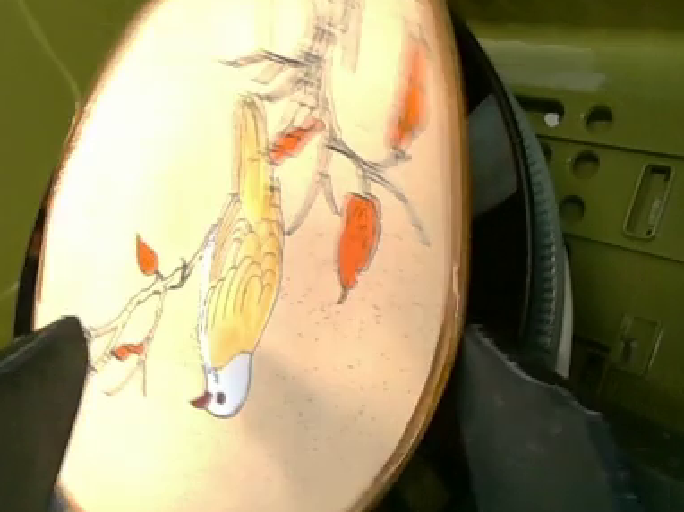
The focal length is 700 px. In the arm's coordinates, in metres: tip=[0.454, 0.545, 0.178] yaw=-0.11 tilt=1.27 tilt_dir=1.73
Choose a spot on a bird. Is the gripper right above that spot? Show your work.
Bird: pixel (264, 235)
Going straight down, the gripper lands at: (352, 358)
Error right in the image ≈ -0.031 m
Error up in the image ≈ 0.038 m
Image right, in the arm's axes = (cos(yaw), sin(yaw)) = (cos(-0.11), sin(-0.11)) = (0.994, -0.110)
Image up, in the arm's axes = (-sin(yaw), cos(yaw)) = (0.110, 0.994)
Move = error right × image right + error up × image up = -0.031 × (0.994, -0.110) + 0.038 × (0.110, 0.994) = (-0.027, 0.041) m
Target = tip + move = (0.454, 0.545) + (-0.027, 0.041) = (0.427, 0.586) m
Distance to move = √((-0.027)² + 0.041²) = 0.049 m
Lined up (within 0.02 m)? 0.049 ≥ 0.02, so no
